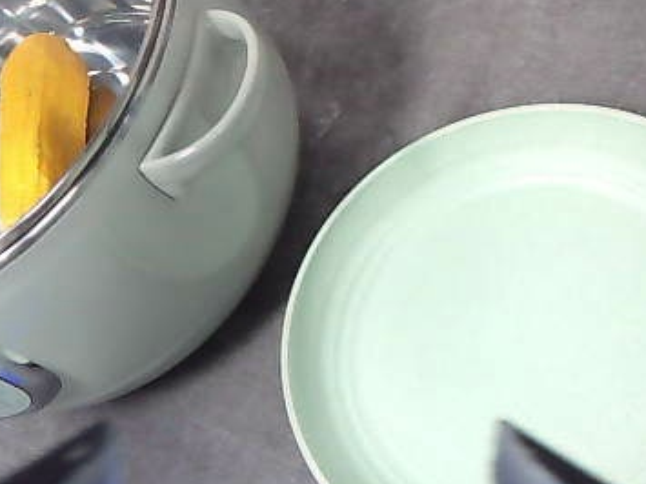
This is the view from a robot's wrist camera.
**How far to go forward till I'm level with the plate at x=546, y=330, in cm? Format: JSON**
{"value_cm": 19.3}

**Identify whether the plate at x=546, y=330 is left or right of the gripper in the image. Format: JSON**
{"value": "right"}

